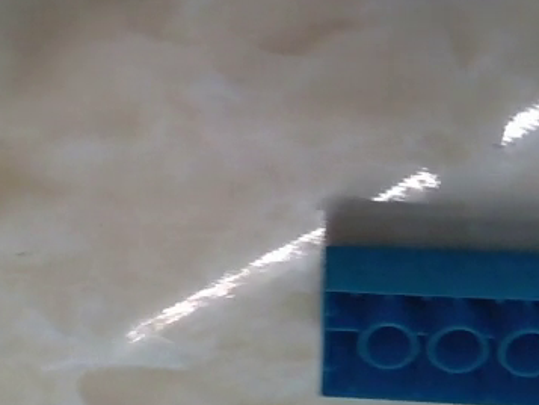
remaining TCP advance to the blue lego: 3.6cm
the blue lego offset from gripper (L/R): 3.9cm to the right
